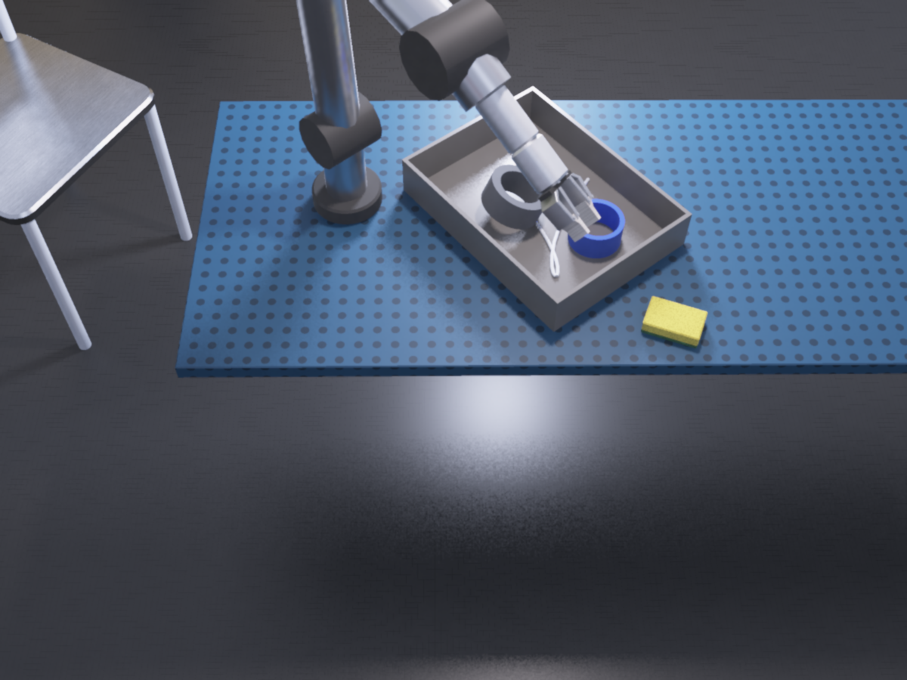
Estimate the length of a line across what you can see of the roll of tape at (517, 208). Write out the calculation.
True size ≈ 11.0 cm
Edges: (491, 176), (532, 226)
Size in the image = sqrt((532 - 491)^2 + (226 - 176)^2) = 65 px
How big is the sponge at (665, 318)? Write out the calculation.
True size ≈ 9.0 cm
Edges: (646, 313), (701, 330)
Size in the image = sqrt((701 - 646)^2 + (330 - 313)^2) = 58 px
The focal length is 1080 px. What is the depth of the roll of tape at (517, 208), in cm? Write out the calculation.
Distance from the camera = focal length * true size / size in the image = 1080 * 11.0 / 65 = 182.8 cm
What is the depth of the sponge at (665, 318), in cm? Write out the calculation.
Distance from the camera = focal length * true size / size in the image = 1080 * 9.0 / 58 = 167.6 cm
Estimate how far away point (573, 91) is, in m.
3.009
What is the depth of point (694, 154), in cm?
198.1
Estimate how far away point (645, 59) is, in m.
3.089
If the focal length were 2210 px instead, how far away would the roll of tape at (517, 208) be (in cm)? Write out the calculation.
Distance from the camera = focal length * true size / size in the image = 2210 * 11.0 / 65 = 374.0 cm
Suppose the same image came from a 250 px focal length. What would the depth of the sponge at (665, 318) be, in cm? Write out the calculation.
Distance from the camera = focal length * true size / size in the image = 250 * 9.0 / 58 = 38.8 cm
